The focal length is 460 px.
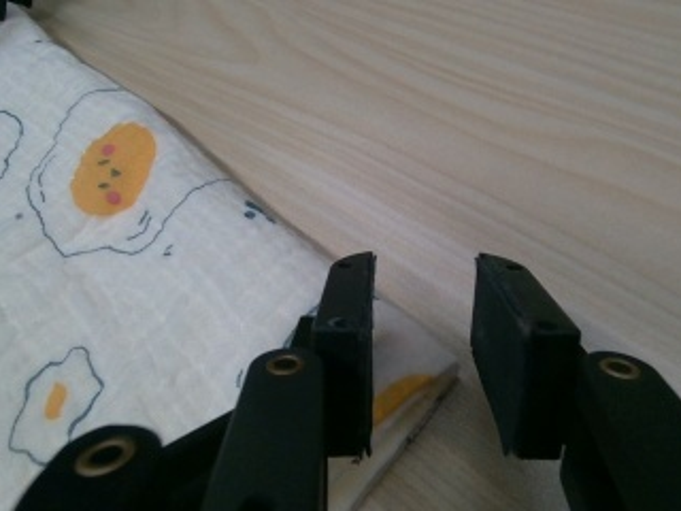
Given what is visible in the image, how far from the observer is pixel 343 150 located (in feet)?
0.537

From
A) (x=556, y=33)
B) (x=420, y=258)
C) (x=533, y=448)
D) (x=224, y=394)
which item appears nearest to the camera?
(x=533, y=448)

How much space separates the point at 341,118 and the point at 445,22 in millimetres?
64

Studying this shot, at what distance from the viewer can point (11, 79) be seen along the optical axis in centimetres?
23.2

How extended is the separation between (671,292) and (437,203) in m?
0.068

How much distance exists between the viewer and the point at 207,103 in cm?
19.4

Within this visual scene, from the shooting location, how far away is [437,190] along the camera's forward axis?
0.146 metres

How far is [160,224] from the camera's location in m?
0.164

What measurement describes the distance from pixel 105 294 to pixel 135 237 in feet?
0.072

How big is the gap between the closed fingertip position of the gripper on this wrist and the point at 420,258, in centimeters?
2.5

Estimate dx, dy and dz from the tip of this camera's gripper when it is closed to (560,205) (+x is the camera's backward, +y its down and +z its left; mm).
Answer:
(-21, -21, -47)

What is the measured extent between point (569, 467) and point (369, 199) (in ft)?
0.328

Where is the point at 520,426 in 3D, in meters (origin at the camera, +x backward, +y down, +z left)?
(-0.072, 0.027, -0.029)

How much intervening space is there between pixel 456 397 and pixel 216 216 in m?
0.098

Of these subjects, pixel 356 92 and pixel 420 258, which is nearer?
pixel 420 258

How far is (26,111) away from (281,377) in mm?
217

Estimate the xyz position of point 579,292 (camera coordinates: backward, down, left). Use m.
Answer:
(-0.118, 0.010, -0.064)

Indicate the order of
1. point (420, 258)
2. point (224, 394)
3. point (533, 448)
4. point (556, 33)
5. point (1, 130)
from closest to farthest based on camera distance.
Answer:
1. point (533, 448)
2. point (224, 394)
3. point (420, 258)
4. point (556, 33)
5. point (1, 130)

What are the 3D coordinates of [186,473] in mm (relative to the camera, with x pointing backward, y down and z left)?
(-63, 29, 20)

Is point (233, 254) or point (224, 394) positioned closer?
point (224, 394)

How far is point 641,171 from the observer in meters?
0.132

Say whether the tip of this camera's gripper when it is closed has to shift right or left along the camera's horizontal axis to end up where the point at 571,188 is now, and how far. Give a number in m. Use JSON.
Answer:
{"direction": "right", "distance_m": 0.052}

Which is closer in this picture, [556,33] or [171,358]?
[171,358]

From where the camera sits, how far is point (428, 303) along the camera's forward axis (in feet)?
0.417

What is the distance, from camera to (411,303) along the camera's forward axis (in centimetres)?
12.8

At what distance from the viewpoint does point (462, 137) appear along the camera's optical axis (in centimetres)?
15.4

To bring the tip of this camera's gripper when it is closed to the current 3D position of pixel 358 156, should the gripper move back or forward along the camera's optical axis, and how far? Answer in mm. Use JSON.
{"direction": "forward", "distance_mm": 49}
